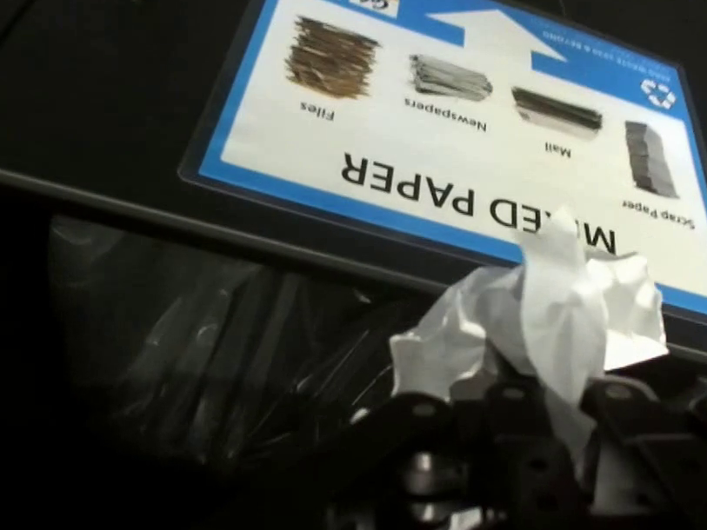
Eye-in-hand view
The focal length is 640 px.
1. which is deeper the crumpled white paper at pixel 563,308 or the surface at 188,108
The farther one is the surface at 188,108.
